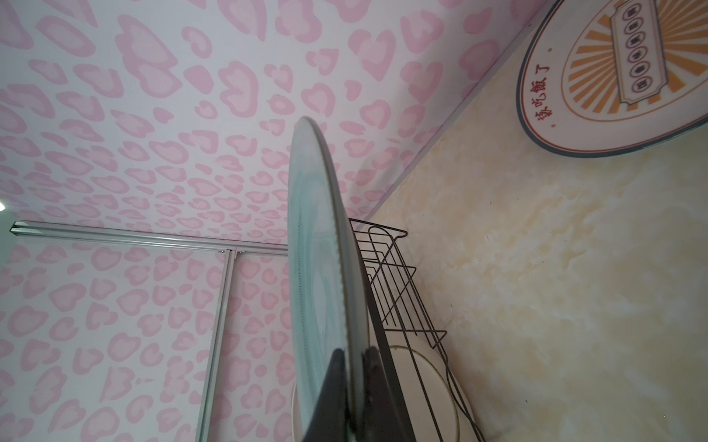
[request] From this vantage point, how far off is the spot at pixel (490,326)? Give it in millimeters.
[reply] 339
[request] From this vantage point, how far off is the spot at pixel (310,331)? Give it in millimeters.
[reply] 186
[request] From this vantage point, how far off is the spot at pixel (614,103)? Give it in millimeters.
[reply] 241
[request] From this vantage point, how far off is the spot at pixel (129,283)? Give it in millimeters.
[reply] 758
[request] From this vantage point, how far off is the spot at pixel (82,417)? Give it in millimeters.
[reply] 616
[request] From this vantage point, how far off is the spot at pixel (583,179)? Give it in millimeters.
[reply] 261
